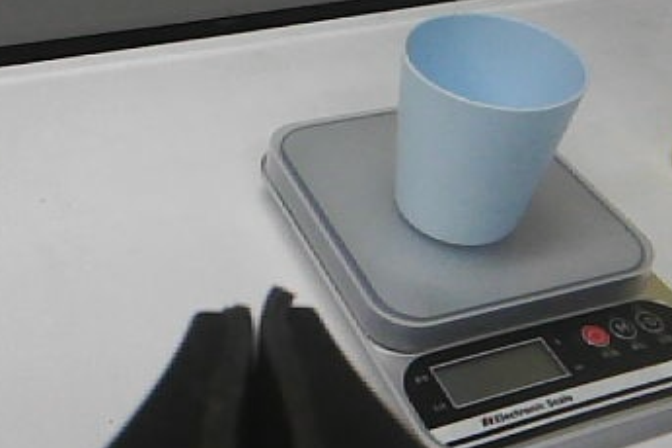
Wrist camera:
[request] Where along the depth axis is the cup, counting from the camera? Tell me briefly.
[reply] Roughly 43.1 centimeters from the viewpoint.
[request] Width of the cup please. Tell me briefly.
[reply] Roughly 6.7 centimeters.
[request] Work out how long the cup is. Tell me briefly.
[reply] Roughly 10.0 centimeters.
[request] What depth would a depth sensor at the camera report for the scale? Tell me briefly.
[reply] About 39.5 centimeters.
